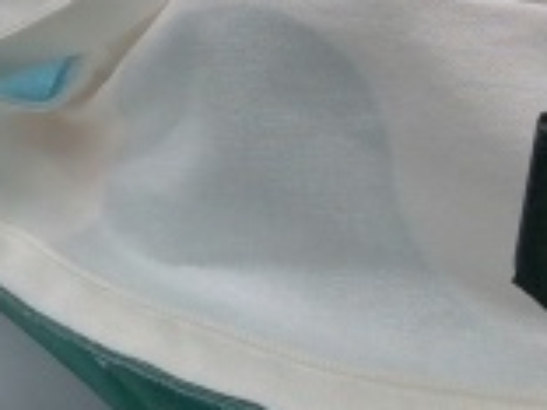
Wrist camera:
Q1. Between the spot at pixel [240, 8] and the spot at pixel [510, 47], how far is it? [meters] Roughly is fine.
A1. about 0.07 m

Q2. Give me the depth of the spot at pixel [187, 208]. [meters] Roughly is fine.
A2. about 0.21 m

Q3. If I'm looking through this camera, how far away is the spot at pixel [240, 8]? [meters] Roughly is fine.
A3. about 0.19 m

Q4. Looking at this photo, what's the depth of the spot at pixel [510, 47]? [meters] Roughly is fine.
A4. about 0.17 m

